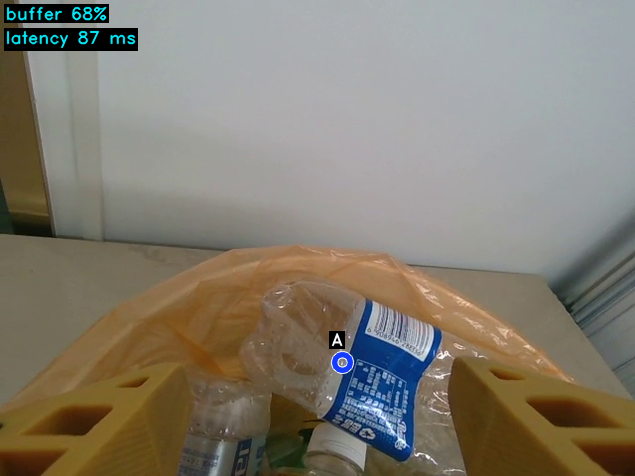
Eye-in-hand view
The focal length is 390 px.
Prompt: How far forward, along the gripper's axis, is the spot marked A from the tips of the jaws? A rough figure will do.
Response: ~62 mm.

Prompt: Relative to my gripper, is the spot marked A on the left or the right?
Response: Right.

